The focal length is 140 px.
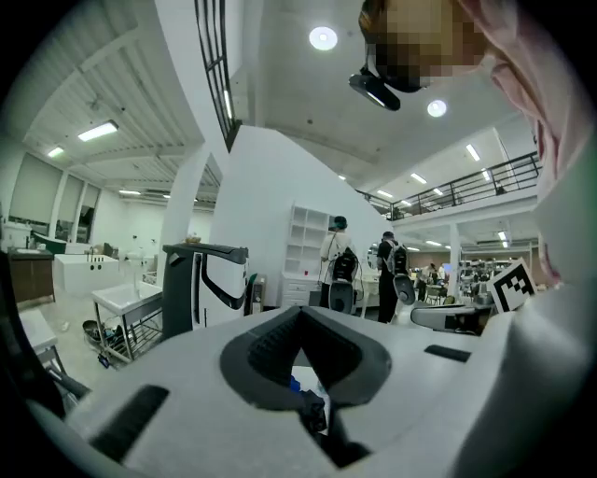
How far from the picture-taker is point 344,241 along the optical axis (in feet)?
5.69

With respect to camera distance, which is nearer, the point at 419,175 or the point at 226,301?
the point at 226,301

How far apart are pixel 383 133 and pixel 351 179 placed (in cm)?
346.8

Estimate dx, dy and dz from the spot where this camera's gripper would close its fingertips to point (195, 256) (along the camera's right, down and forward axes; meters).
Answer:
(-0.790, 0.084, 0.812)

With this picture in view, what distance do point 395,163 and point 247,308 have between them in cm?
807.6

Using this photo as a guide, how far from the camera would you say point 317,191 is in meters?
2.79

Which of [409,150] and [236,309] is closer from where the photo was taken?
[236,309]

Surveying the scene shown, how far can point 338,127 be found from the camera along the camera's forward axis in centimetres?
459.3

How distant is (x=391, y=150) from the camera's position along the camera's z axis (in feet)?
16.41

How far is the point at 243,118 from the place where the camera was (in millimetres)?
3704

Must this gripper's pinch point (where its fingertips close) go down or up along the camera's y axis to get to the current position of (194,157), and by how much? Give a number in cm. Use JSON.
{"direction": "up", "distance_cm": 106.8}

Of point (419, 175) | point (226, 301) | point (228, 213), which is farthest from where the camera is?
point (419, 175)

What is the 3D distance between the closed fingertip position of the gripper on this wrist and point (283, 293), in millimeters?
1909

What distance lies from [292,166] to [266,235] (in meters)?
1.52

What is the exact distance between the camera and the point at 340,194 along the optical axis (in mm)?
2949

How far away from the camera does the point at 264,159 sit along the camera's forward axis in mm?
2578

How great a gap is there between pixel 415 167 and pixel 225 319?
822.3 cm

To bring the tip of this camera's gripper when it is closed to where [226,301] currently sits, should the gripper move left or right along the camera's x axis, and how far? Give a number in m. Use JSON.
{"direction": "left", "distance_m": 0.570}

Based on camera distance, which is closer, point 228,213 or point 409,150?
point 228,213

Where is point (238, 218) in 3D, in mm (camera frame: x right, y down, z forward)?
(-1065, -338, 2351)

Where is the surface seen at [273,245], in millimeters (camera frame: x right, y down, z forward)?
(-443, 122, 2447)

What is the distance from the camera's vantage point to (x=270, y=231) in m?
2.46

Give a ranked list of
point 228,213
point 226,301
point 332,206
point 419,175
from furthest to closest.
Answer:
point 419,175, point 332,206, point 228,213, point 226,301

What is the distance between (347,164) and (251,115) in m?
5.17

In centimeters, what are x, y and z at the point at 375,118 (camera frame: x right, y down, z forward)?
(272.1, -428.3, 374.4)

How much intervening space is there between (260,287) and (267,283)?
67.9cm

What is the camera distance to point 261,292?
5.564 ft
